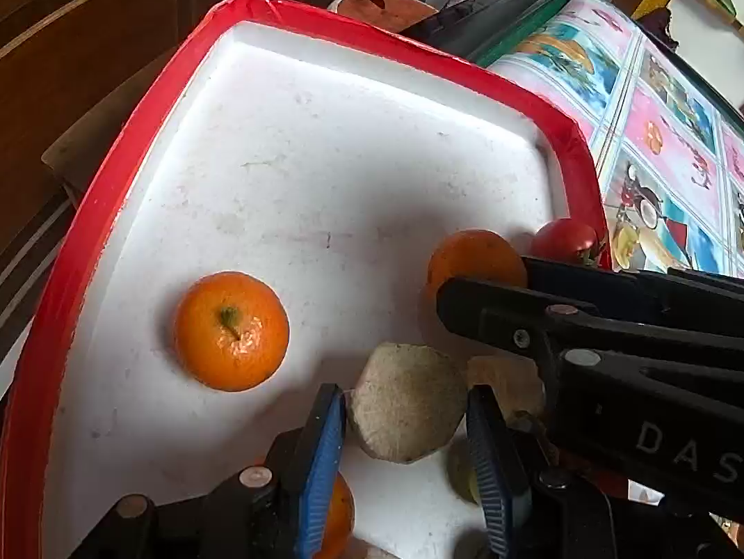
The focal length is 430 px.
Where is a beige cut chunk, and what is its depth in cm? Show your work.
Pixel: (408, 397)
Opposite edges: (381, 459), (433, 349)
Size in the image = sqrt((433 - 381)^2 + (459 - 349)^2) = 122 px
Physical size: about 3.2 cm
Distance from the camera = focal length * physical size / size in the image = 430 * 3.2 / 122 = 11.3 cm
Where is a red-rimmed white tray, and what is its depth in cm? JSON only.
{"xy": [304, 148], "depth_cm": 17.2}
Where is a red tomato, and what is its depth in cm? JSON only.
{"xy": [567, 239], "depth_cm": 16.8}
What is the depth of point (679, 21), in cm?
103.3
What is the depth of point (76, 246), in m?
0.099
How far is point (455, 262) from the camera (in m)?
0.145
